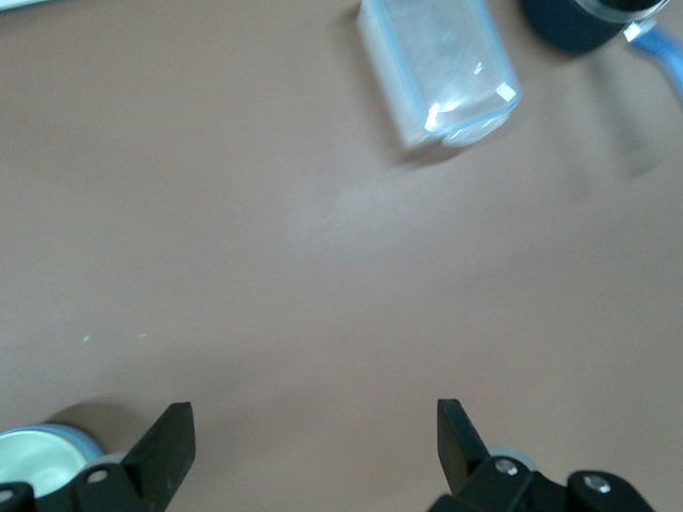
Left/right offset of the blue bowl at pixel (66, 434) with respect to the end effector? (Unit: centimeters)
25.9 centimeters left
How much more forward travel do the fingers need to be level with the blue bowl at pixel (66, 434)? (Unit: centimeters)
22.5 centimeters
